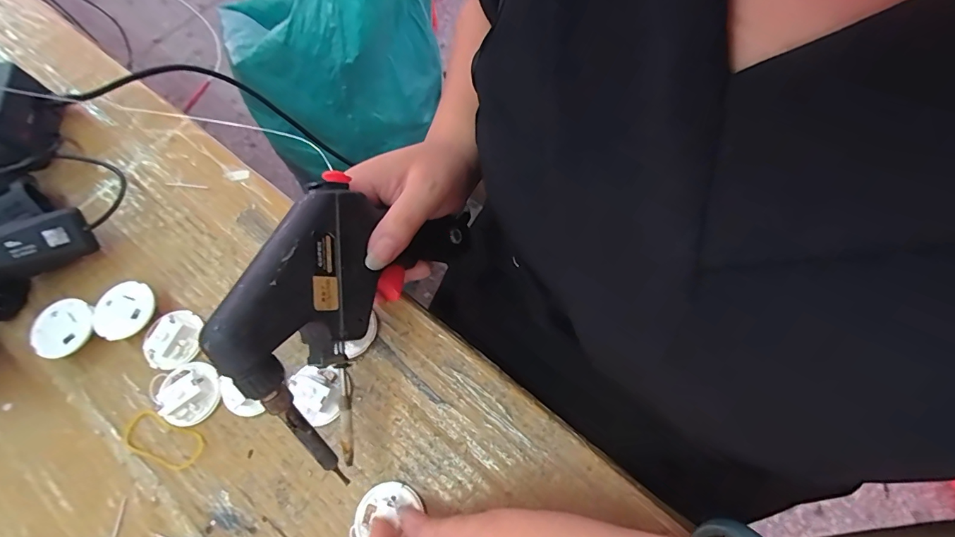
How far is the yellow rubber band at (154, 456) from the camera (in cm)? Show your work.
Endpoints: (128, 423), (200, 456)
True size ≈ 4.9 cm
Apparent size = √((200 - 128)² + (456 - 423)²) = 79 px
Focal length ≈ 440 px
Depth = focal length · true size / apparent size = 440 · 4.9 / 79 = 27.3 cm
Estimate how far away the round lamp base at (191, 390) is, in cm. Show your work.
Endpoints: (154, 396), (220, 396)
True size ≈ 4.2 cm
Apparent size = 220 - 154 = 66 px
Depth = focal length · true size / apparent size = 440 · 4.2 / 66 = 28.0 cm
